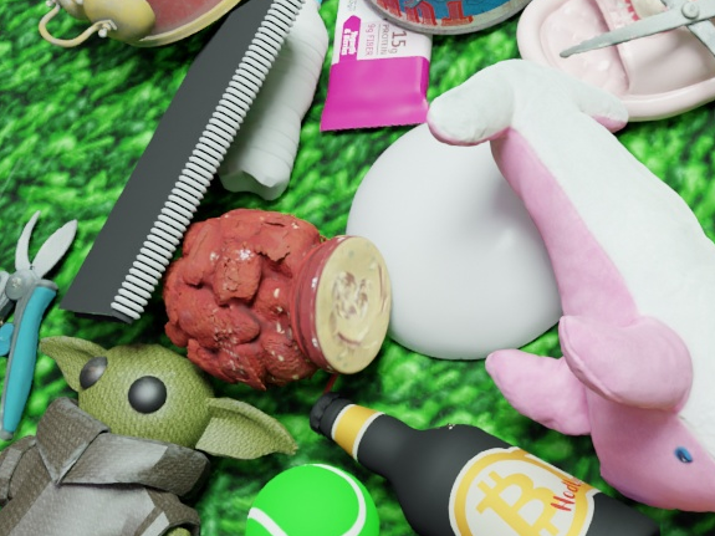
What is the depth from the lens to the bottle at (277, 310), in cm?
60.2
